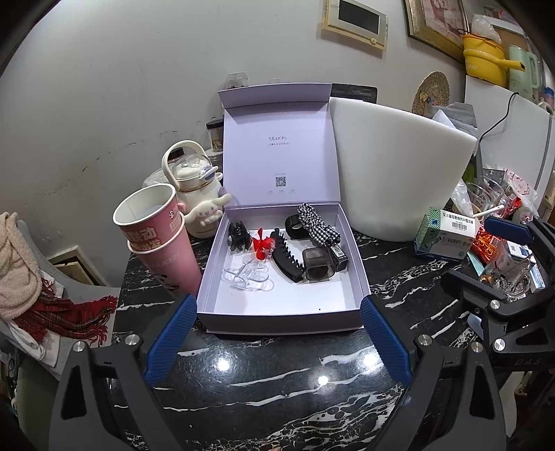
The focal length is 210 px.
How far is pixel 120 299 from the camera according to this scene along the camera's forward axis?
0.316m

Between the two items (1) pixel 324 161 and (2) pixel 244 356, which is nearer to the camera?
(2) pixel 244 356

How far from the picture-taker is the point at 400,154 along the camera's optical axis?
0.281 metres

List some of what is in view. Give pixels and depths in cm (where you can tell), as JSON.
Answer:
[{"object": "small black clip", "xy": [239, 236], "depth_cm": 38.4}, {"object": "smoky square clip", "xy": [317, 265], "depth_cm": 31.2}, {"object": "medicine box", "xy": [447, 232], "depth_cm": 29.0}, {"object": "cream kettle", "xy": [194, 180], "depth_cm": 33.8}, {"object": "clear clip", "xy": [248, 276]}, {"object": "red clip", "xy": [260, 248], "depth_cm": 36.1}]

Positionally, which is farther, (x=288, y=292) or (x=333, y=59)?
(x=333, y=59)

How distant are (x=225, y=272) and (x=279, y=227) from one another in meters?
0.141

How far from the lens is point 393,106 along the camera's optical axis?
58.5 centimetres

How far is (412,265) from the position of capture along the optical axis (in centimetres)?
33.2

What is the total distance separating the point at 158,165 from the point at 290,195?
16.78 inches

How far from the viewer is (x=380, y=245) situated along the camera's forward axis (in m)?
0.377

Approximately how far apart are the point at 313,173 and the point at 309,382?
0.345 metres

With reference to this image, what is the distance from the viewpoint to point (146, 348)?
65 mm

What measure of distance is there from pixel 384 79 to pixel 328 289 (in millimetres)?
709

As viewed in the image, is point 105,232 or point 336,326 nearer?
point 336,326

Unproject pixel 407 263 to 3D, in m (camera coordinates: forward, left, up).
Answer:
(0.336, -0.241, -0.053)

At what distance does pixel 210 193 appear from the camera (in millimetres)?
364

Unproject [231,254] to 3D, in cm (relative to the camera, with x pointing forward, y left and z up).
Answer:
(38.4, 8.2, -3.6)

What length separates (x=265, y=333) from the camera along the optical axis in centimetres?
26.5
